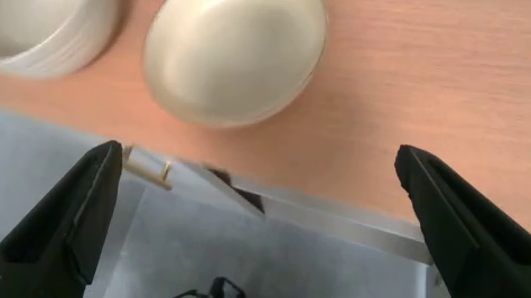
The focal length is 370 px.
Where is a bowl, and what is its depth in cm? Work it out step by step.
Pixel: (234, 44)
Edge pixels: (145, 44), (324, 44)
Size in pixels = 324 - 145 = 179 px
Physical size: about 13.1 cm
Distance = focal length * physical size / size in pixels = 370 * 13.1 / 179 = 27.1 cm
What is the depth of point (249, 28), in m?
0.27
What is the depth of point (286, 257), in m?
0.99
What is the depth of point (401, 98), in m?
0.22
